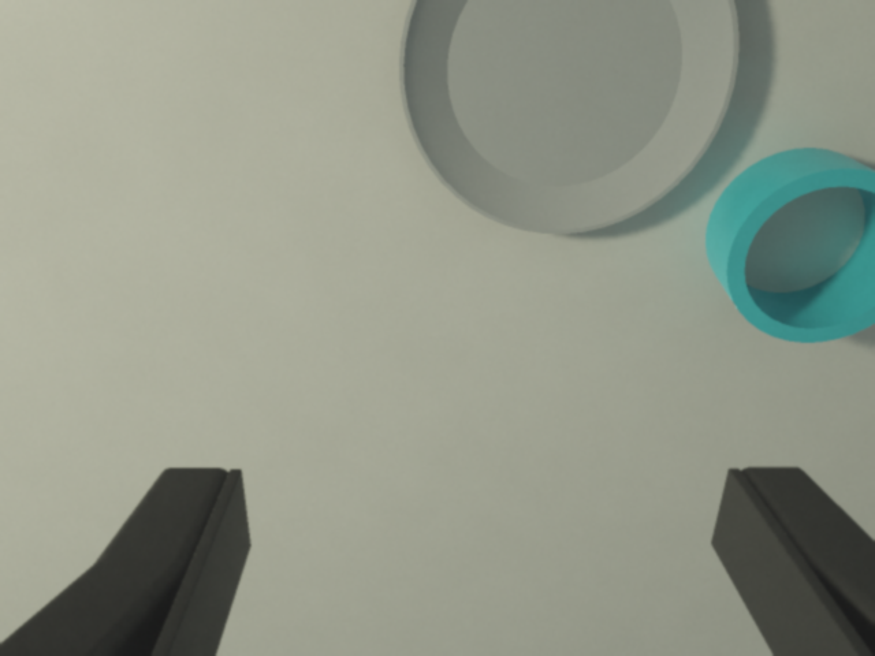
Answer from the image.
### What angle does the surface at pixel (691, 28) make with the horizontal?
about 26 degrees

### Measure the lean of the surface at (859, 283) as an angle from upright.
about 0 degrees

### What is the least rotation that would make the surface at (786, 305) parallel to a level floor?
about 90 degrees

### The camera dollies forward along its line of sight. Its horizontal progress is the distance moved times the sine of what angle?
about 27 degrees

